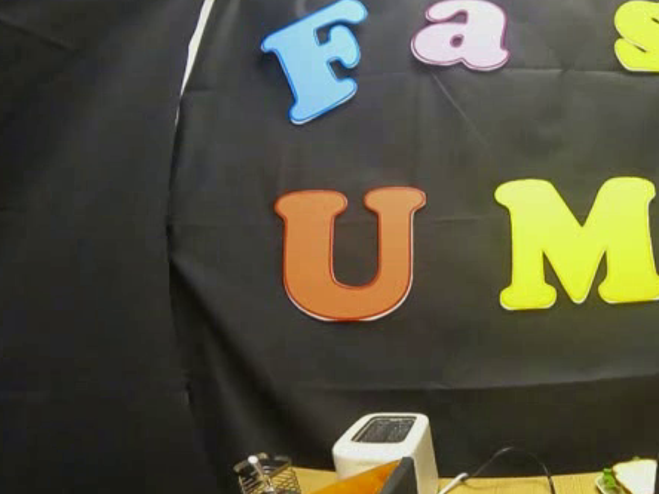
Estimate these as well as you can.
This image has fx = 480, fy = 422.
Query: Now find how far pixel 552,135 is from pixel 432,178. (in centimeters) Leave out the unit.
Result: 28.0
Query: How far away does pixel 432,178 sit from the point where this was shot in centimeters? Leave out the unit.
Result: 97.2
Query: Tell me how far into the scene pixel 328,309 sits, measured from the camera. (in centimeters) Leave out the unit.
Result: 100.8
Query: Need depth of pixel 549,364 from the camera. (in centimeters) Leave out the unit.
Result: 84.3
